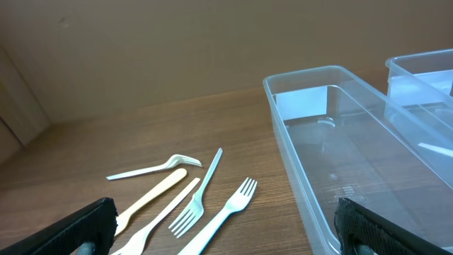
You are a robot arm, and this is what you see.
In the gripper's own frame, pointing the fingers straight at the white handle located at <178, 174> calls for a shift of 0.077 m to the left and 0.156 m down.
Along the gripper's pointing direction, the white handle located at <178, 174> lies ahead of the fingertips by 0.227 m.
